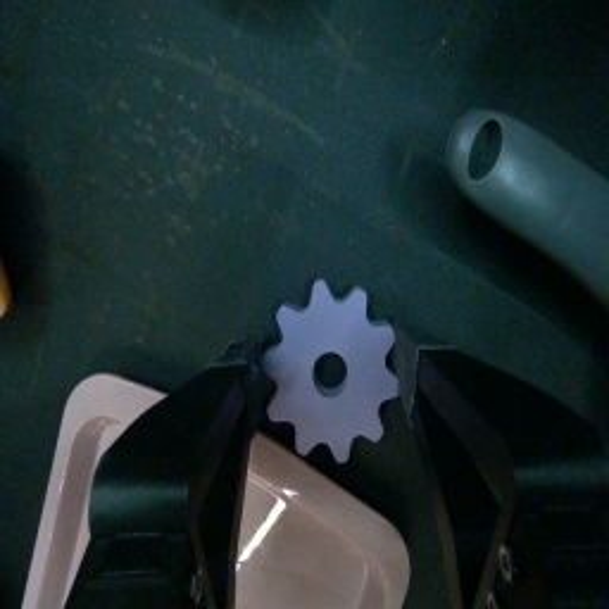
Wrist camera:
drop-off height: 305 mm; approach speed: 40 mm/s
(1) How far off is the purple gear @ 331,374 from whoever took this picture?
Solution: 5.9 inches.
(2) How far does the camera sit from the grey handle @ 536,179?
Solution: 4.0 inches.
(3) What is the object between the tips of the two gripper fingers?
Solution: A pale purple gear
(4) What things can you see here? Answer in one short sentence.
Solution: A gear, a shallow tray, a rounded handle with a hole in it, two dark gripper fingers and part of a yellowish object are on or above a dark green surface.
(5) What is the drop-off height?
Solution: 305 mm
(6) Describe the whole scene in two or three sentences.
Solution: Two dark gripper fingers reach in from the bottom, with a pale purple toothed gear between their tips. A pinkish tray lies at the lower left, and a grey-green handle with a hole near its end comes in from the right. The surface beneath is dark green with scuffs and scratches, and the lighting is dim.
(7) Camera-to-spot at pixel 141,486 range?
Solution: 2.8 inches.
